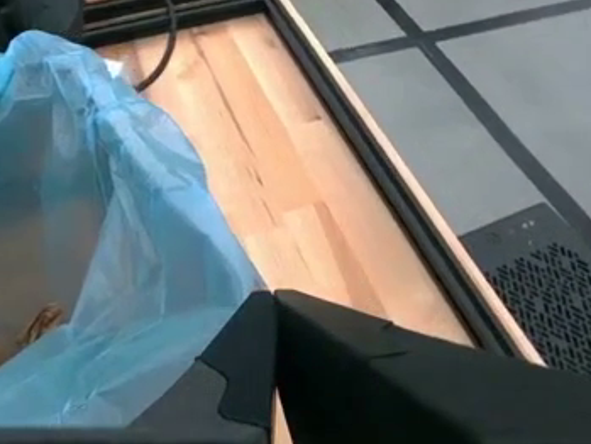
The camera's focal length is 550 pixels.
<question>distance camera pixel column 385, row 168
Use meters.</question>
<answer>0.552 meters</answer>
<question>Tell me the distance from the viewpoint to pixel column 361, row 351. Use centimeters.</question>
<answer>7.2 centimeters</answer>
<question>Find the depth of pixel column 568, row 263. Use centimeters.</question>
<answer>85.2 centimeters</answer>
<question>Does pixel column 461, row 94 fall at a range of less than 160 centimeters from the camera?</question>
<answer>no</answer>
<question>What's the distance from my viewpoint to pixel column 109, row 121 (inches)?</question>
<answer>9.7 inches</answer>
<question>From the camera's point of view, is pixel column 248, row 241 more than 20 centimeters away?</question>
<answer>yes</answer>
